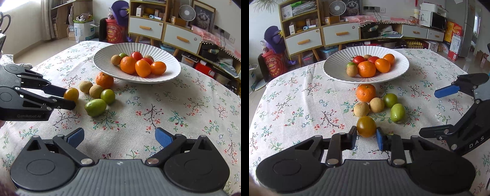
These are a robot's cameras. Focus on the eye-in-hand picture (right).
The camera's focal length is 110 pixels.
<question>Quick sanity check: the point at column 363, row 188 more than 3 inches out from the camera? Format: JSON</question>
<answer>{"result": false}</answer>
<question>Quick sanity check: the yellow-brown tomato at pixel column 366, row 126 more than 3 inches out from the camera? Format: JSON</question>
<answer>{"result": true}</answer>
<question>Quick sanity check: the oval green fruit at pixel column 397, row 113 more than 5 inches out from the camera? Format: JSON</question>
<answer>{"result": true}</answer>
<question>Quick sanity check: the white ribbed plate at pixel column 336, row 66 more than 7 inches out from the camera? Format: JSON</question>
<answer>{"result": true}</answer>
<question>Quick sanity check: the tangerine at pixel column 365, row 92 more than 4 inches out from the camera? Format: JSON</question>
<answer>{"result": true}</answer>
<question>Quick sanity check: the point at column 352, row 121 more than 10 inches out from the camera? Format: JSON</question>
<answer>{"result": false}</answer>
